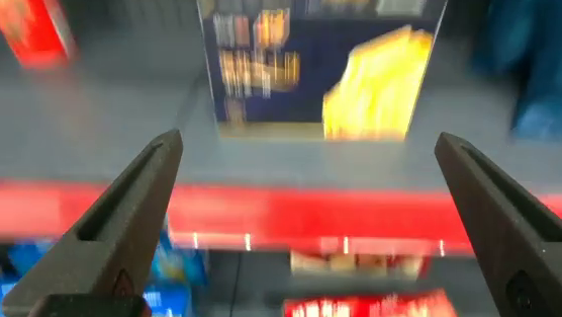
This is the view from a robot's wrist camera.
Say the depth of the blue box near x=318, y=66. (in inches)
9.2 in.

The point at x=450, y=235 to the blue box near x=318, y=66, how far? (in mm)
149 mm.

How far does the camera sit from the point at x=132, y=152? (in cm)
26.1 cm.

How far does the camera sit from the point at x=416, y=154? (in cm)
25.0 cm.

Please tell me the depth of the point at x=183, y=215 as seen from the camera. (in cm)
23.8 cm.

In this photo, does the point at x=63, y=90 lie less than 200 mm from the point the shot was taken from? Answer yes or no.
No.

